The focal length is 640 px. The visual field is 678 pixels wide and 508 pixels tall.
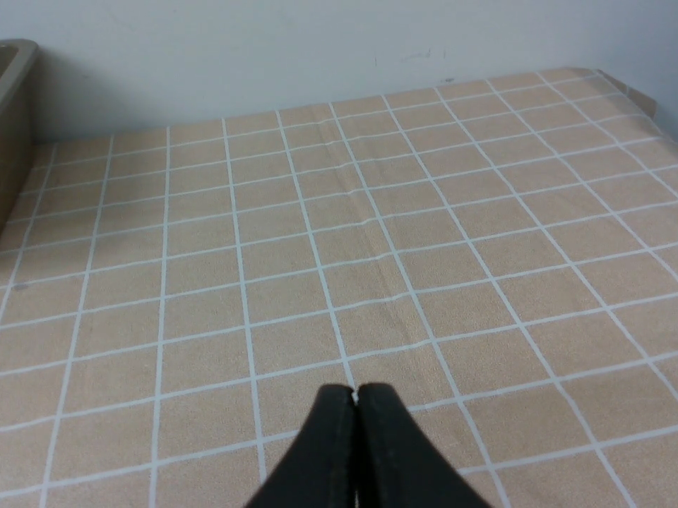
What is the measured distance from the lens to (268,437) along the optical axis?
0.29 meters

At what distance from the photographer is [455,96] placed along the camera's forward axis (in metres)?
0.57

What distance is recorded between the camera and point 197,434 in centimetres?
29.9

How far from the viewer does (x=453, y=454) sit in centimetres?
27.8

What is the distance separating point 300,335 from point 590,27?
0.42 meters

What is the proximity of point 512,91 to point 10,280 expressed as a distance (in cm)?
42.5

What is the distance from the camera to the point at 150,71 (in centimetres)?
54.4

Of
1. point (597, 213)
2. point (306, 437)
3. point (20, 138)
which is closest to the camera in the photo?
point (306, 437)

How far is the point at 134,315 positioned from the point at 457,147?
27.2cm

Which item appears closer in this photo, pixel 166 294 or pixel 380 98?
pixel 166 294

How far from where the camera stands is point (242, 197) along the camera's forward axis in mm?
465

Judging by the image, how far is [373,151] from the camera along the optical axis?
50.4 cm

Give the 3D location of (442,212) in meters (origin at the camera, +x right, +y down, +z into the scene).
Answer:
(0.069, -0.028, 0.428)

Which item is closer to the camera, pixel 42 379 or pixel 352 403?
pixel 352 403

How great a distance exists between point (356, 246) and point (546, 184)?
0.14 metres

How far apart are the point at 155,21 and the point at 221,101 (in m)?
0.08

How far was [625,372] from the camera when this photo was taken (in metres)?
0.31

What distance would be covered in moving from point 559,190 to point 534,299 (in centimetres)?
11.5

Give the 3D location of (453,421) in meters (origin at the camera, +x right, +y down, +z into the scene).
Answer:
(0.052, 0.077, 0.292)

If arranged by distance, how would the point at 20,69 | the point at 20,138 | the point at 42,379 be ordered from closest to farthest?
the point at 42,379, the point at 20,69, the point at 20,138

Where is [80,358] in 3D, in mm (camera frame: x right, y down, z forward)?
(-140, 56, 346)

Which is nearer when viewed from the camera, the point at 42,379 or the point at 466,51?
the point at 42,379

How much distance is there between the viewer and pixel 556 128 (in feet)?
1.67
